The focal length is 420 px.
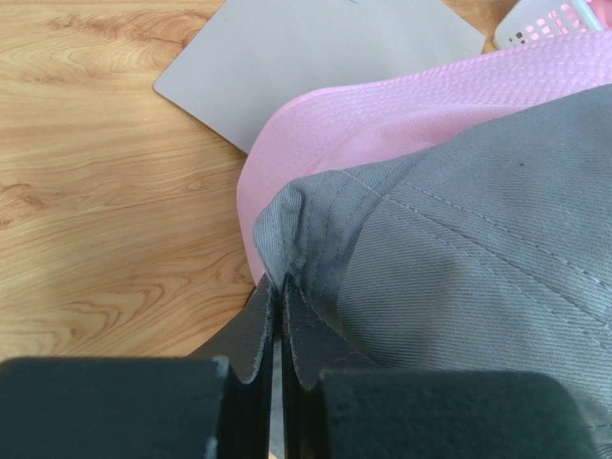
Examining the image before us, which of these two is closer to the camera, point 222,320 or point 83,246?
point 83,246

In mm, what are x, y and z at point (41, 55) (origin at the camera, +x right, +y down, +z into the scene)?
(-170, -112, 255)

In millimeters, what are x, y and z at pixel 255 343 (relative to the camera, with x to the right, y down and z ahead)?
(-10, 24, 85)

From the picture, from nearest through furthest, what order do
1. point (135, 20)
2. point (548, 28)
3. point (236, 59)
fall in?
point (135, 20) → point (236, 59) → point (548, 28)

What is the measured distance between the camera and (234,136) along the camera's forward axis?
30.4cm

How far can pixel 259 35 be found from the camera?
33.9 cm

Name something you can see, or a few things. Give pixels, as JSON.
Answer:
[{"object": "pink hat", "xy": [404, 104]}]

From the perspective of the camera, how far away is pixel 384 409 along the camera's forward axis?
0.032m

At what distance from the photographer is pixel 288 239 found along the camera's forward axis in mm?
139

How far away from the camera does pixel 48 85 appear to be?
253 mm

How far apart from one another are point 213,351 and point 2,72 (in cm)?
26.1

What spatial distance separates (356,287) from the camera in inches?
5.03

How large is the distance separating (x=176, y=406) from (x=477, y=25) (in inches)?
23.23

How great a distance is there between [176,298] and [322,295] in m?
0.158

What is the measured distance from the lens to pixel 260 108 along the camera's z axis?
1.048 feet

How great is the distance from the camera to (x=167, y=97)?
11.40 inches

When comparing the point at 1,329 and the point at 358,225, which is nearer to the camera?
the point at 358,225

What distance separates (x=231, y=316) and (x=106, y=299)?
8.1 cm
